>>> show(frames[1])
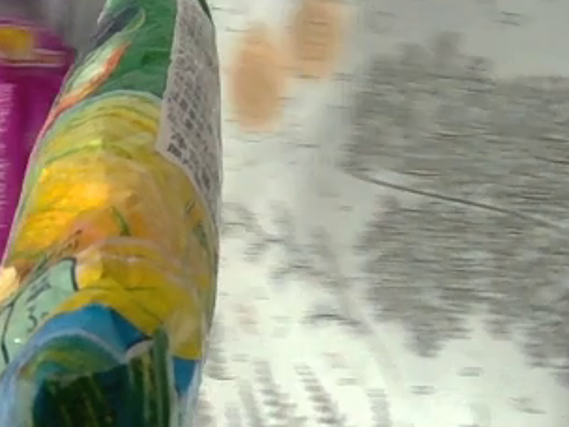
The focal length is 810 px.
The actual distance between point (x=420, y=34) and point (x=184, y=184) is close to 154 mm.
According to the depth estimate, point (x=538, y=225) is 216 mm from the camera.
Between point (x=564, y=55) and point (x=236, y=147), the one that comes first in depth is point (x=564, y=55).
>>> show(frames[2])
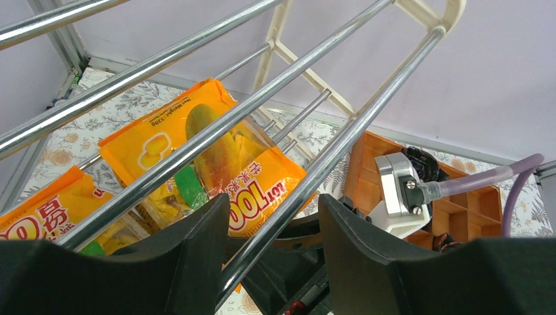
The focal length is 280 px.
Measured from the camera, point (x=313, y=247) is 200 mm away.
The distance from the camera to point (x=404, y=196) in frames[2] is 192 mm.
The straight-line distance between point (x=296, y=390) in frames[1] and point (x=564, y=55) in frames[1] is 158 mm.
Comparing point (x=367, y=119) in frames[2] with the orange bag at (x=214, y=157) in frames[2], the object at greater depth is the orange bag at (x=214, y=157) in frames[2].
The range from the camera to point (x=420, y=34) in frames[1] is 246 mm.
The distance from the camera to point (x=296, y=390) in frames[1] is 313 mm.
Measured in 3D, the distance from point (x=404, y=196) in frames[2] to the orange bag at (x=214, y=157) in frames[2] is 163 mm.
